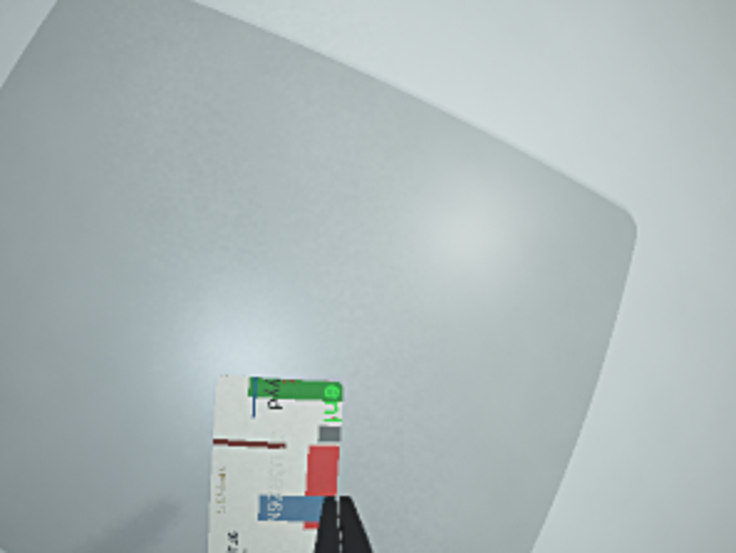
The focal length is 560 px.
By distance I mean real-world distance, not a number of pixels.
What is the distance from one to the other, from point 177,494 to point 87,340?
0.076 m

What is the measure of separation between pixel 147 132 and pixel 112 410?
0.123 meters

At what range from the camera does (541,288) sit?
0.865 ft

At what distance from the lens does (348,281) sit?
241mm

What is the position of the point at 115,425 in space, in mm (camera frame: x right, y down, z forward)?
(-105, 65, 212)

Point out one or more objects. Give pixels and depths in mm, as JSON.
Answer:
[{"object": "card", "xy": [271, 469], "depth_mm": 225}]

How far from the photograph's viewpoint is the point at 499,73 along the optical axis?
274 mm

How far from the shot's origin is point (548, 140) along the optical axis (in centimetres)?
27.6

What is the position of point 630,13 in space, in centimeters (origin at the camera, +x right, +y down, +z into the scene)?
(17.5, -16.4, 30.5)

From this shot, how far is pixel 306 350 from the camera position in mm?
234

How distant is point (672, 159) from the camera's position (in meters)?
0.297

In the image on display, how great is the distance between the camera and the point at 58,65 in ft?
0.719

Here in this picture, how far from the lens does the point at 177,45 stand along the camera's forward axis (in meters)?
0.234
